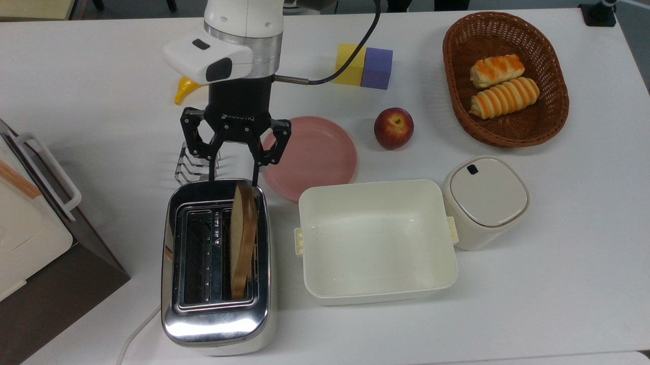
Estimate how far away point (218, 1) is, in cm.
46.1
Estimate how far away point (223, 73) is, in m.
0.479
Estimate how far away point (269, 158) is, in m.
0.608
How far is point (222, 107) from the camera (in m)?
0.533
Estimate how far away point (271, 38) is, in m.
0.488
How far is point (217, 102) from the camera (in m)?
0.533
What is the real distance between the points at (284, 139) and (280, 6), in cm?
16.9
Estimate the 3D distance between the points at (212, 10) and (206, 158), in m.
0.201
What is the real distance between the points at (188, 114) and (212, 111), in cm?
3.3
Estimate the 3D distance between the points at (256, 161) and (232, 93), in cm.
11.7
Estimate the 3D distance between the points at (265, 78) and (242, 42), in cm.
6.5
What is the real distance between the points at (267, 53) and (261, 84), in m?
0.040
